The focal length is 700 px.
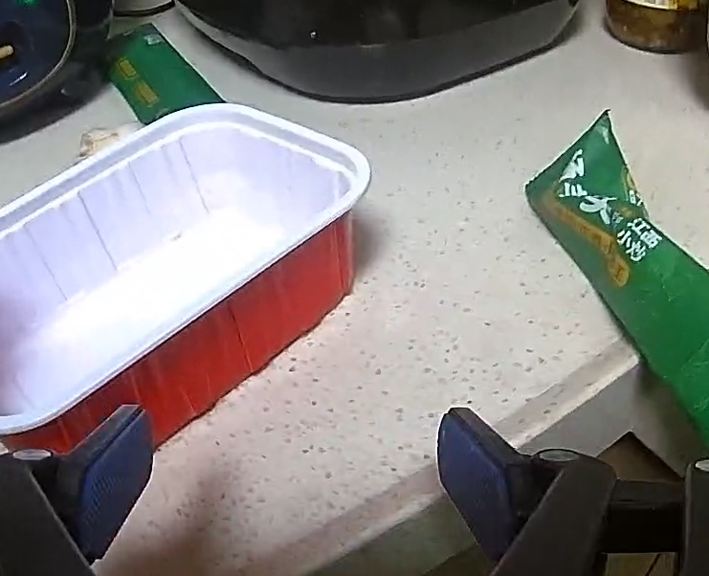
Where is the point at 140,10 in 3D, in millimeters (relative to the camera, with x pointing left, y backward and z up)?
(190, -583, 250)

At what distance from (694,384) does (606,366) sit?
3.9 centimetres

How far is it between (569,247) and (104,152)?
19.7 centimetres

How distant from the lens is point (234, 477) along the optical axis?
0.727 feet

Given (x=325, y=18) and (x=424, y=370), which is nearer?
(x=424, y=370)

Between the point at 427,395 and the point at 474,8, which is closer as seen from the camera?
the point at 427,395

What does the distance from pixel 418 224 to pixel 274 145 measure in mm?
76

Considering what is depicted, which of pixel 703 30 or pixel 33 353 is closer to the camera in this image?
pixel 33 353

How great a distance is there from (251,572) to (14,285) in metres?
0.153

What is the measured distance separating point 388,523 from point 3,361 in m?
0.167

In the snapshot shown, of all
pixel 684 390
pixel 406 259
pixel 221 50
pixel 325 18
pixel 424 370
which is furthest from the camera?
pixel 221 50

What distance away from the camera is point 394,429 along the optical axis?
234 mm

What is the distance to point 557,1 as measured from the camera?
16.05 inches

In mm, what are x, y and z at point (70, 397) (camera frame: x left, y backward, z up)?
(73, -172, -29)

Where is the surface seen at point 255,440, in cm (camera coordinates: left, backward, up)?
(3.2, -23.3, -5.1)

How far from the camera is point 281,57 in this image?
401 millimetres

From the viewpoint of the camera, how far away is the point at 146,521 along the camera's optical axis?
210 millimetres

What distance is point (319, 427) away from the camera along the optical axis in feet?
0.776

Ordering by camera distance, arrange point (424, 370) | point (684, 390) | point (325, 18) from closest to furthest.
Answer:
point (684, 390)
point (424, 370)
point (325, 18)

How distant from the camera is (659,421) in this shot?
0.248 metres

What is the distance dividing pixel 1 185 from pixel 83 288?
0.479 ft

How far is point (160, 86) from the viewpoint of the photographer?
41.2cm

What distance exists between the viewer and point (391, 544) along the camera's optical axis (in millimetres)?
212
